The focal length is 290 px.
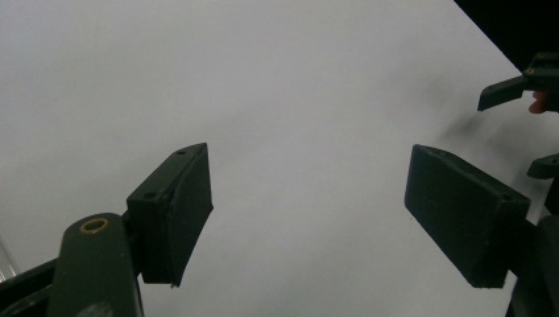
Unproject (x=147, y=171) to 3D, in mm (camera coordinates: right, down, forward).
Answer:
(-83, 8, 179)

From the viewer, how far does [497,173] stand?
310 millimetres

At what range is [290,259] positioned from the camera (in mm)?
190

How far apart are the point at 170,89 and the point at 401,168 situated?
20.5cm

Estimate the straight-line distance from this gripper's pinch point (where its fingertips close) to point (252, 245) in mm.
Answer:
95

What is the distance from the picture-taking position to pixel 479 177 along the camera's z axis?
7.7 centimetres

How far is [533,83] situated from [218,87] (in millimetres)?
287

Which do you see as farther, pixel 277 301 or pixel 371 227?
pixel 371 227

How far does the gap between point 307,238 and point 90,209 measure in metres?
0.136

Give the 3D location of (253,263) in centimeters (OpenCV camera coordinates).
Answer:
(-1.6, 6.6, 18.1)

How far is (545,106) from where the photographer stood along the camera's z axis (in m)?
0.278

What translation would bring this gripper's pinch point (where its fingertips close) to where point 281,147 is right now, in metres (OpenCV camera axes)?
(-0.008, -0.011, 0.109)

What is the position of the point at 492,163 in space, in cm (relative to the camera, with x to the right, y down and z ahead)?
(23.5, 0.5, 31.3)

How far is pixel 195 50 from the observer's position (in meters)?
0.226

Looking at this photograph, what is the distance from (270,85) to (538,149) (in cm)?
35.5

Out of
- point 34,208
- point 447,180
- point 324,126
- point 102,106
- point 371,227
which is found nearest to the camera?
point 447,180

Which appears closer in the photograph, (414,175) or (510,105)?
(414,175)

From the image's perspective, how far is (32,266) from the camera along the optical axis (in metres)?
0.143

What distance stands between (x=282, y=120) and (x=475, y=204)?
16.9cm

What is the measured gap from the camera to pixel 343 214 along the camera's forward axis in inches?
8.61

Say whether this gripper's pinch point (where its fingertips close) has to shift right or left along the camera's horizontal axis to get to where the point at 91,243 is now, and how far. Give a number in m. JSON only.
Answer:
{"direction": "left", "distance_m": 0.050}

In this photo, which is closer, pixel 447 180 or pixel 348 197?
pixel 447 180

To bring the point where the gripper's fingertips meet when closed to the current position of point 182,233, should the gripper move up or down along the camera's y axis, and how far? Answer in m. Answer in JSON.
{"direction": "down", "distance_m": 0.018}

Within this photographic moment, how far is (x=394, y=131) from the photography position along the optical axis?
276 millimetres

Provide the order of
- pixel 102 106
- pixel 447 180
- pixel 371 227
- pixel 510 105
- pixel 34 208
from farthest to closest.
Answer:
pixel 510 105
pixel 371 227
pixel 102 106
pixel 34 208
pixel 447 180

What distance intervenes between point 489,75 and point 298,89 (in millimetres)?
302

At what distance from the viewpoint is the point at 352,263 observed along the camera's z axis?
0.206 metres
